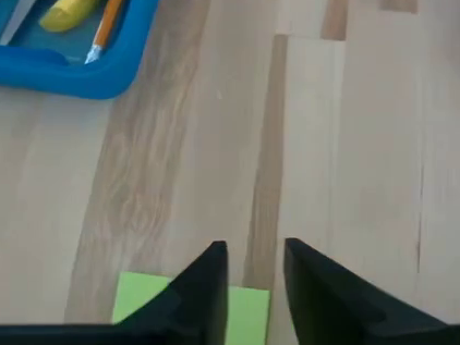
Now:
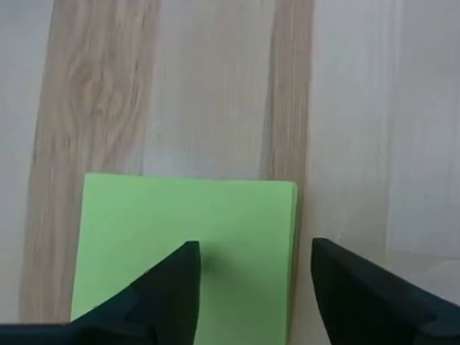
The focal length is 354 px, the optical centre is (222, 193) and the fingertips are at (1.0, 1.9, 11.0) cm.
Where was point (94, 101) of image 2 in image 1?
[127, 217]
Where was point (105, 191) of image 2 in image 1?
[134, 284]
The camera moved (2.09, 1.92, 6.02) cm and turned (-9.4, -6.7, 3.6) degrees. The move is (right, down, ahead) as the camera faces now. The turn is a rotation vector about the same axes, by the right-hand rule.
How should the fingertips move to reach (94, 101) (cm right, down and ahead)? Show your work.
Match in image 1: (127, 217)
Lens distortion: small
Corrected for the turn = (127, 217) rotated by (9.4, 6.7, -3.6) degrees = (170, 163)
Disparity in x = 170 − 94 = 76 px
Pixels from centre = 170 − 222 = -52 px
Depth = (focal length × move right − pixels from centre × move ahead) / disparity = (354 × 2.09 − (-52) × 6.02) / 76 = (739.86 − (-313.04)) / 76 = 1052.9 / 76 = 13.9 cm
Right of the camera = (x − centre x) × depth / focal length = (94 − 222) × 13.9 / 354 = -5.0 cm
Down from the camera = (y − centre y) × depth / focal length = (101 − 193) × 13.9 / 354 = -3.6 cm
From the fingertips = (right, down, depth) − fingertips = (-5.0, -3.6, 13.9) − (1.0, 1.9, 11.0) = (-6.0, -5.5, 2.9) cm
If I closed now, would that point be between the fingertips? no
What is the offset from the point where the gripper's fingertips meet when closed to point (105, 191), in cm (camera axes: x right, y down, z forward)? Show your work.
Match in image 1: (134, 284)
Lens distortion: small
Corrected for the turn = (134, 284) rotated by (9.4, 6.7, -3.6) degrees = (183, 227)
Disparity in x = 183 − 105 = 78 px
Pixels from centre = 183 − 222 = -39 px
Depth = (focal length × move right − pixels from centre × move ahead) / disparity = (354 × 2.09 − (-39) × 6.02) / 78 = (739.86 − (-234.78)) / 78 = 974.64 / 78 = 12.5 cm
Right of the camera = (x − centre x) × depth / focal length = (105 − 222) × 12.5 / 354 = -4.1 cm
Down from the camera = (y − centre y) × depth / focal length = (191 − 193) × 12.5 / 354 = -0.1 cm
From the fingertips = (right, down, depth) − fingertips = (-4.1, -0.1, 12.5) − (1.0, 1.9, 11.0) = (-5.1, -2.0, 1.5) cm
If I closed now, would that point be between the fingertips? no
